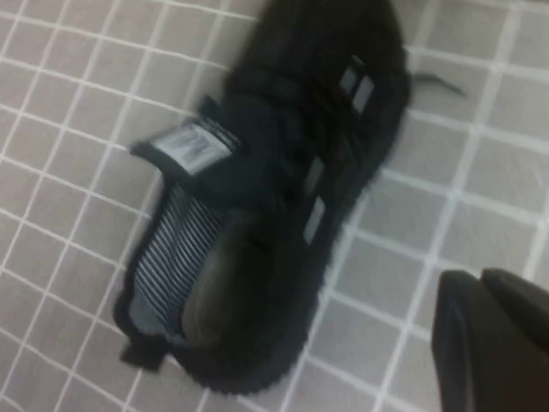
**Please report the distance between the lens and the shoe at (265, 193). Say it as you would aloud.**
Twenty-seven centimetres.

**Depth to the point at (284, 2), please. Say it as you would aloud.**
Thirty-one centimetres.

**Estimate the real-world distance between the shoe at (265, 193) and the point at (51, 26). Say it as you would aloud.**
Twenty-nine centimetres.

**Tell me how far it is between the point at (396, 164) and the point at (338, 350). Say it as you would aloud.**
Twelve centimetres.

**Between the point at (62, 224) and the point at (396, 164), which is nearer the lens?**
The point at (396, 164).

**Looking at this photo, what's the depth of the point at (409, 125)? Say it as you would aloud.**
Thirty-three centimetres.

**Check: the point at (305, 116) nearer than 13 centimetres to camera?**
No.

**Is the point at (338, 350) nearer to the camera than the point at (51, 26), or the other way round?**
The point at (338, 350).

